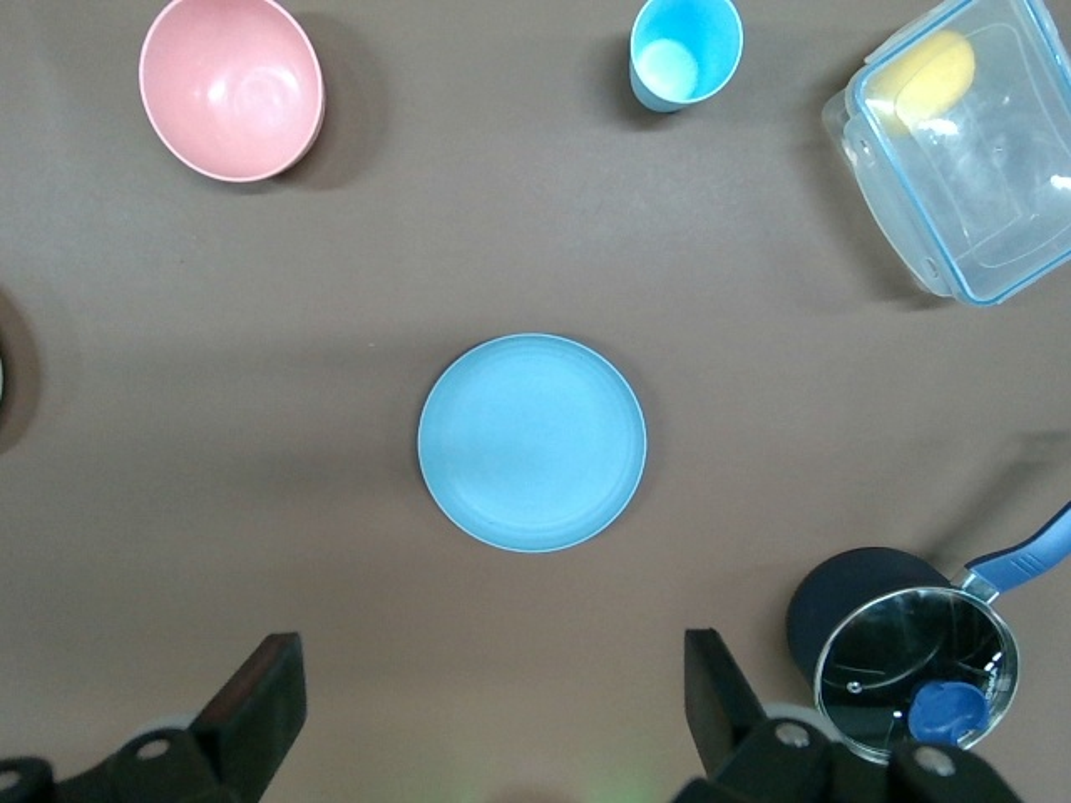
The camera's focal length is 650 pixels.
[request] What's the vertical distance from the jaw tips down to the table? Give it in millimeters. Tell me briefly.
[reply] I'd estimate 419 millimetres.
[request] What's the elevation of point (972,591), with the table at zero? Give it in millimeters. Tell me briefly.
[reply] It's 64 millimetres up.
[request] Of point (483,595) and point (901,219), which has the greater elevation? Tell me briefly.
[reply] It's point (901,219).
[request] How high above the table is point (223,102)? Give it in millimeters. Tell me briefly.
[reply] It's 17 millimetres up.
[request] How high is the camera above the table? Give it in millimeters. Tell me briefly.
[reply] It's 566 millimetres up.
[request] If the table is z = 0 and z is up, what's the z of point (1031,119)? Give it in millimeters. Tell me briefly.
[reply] Its height is 61 millimetres.
